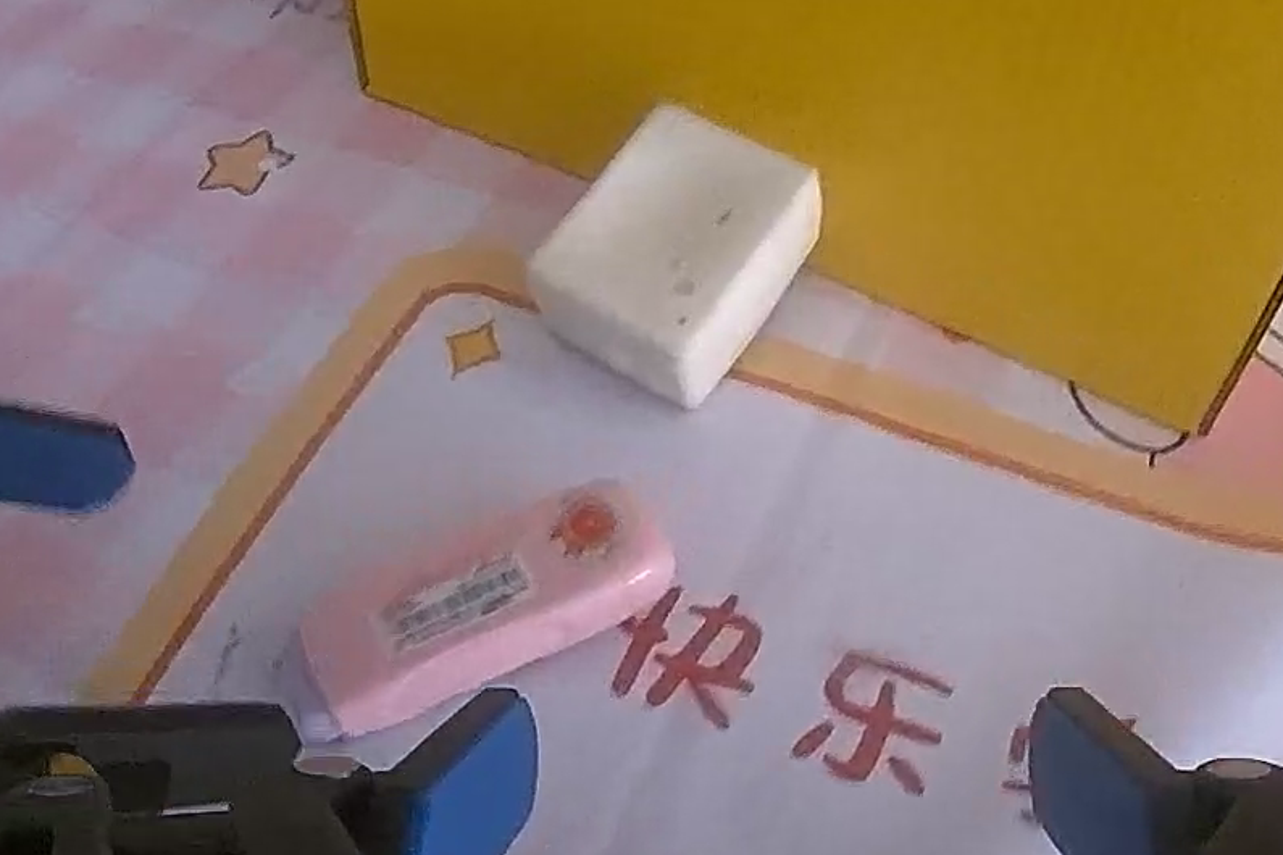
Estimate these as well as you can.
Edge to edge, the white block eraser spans 0.045m.
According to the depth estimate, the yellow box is 0.204m from the camera.
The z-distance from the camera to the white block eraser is 0.240m.
